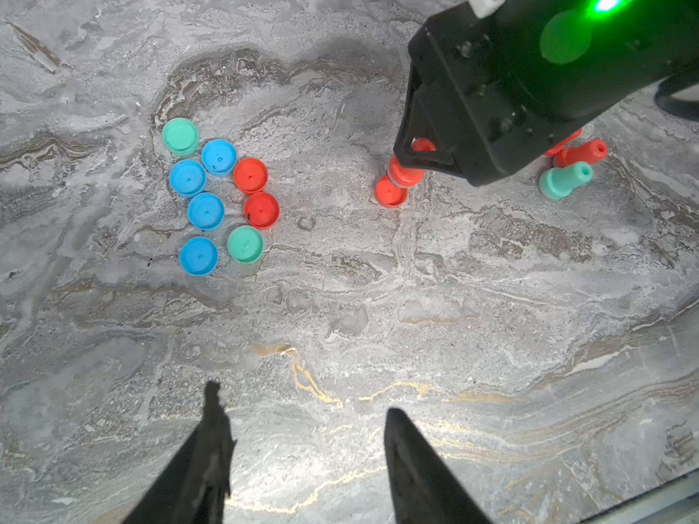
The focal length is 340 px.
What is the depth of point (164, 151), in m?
0.256
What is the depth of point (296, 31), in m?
0.298
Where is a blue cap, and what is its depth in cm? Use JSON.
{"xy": [199, 251], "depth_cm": 23.9}
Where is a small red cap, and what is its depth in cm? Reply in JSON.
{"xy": [262, 209], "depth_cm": 25.4}
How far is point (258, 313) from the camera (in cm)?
24.3
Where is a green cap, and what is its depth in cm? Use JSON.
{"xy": [179, 135], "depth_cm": 25.6}
